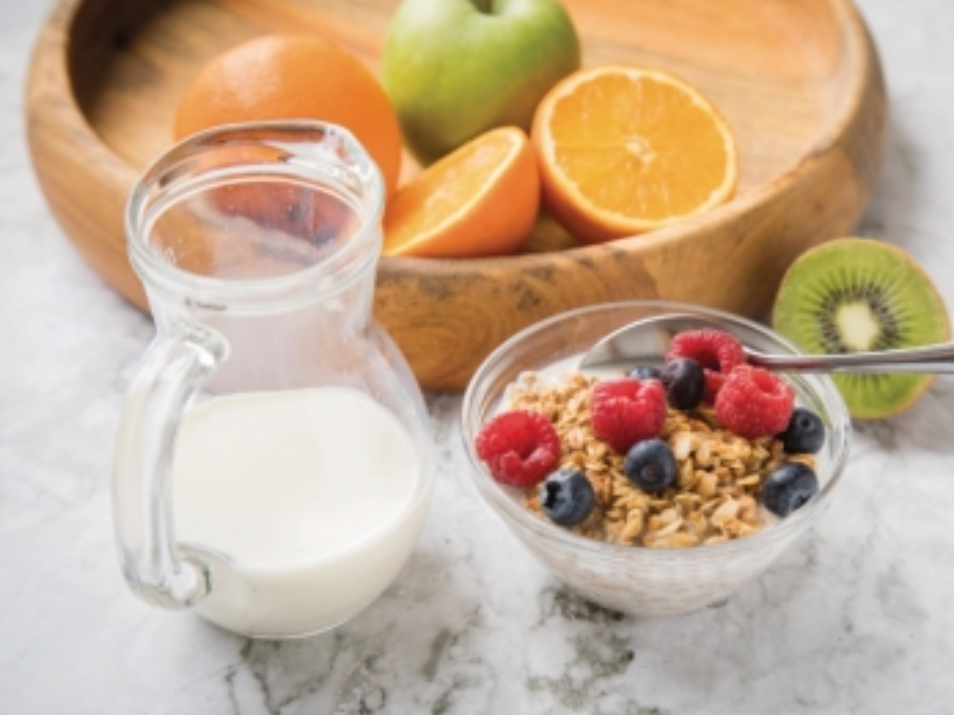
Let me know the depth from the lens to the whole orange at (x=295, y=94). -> It's about 0.621 m away.
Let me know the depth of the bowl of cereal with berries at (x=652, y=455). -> It's about 0.527 m away.
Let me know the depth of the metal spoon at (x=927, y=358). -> It's about 0.556 m away.
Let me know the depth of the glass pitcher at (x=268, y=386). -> It's about 0.519 m away.
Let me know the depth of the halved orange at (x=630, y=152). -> It's about 0.654 m away.
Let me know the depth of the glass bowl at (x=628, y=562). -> It's about 0.510 m away.
